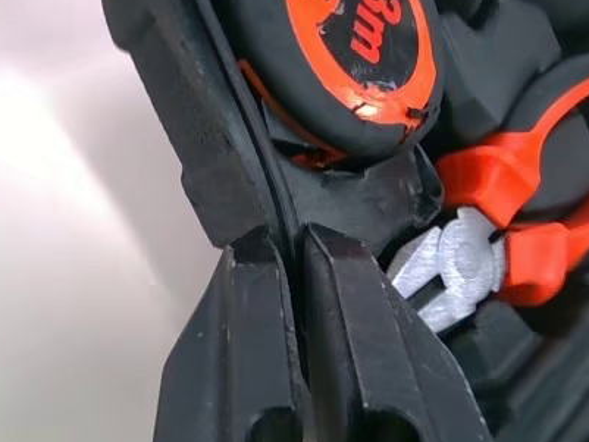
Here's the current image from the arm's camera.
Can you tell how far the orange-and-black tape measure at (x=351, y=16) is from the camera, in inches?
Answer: 4.0 inches.
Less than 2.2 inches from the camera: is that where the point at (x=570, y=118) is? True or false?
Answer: False.
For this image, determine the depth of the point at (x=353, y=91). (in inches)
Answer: 3.8 inches.
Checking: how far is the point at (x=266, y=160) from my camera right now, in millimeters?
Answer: 88 millimeters.
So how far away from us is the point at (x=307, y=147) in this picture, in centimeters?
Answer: 9.8 centimeters.
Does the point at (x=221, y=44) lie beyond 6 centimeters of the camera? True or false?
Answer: True.
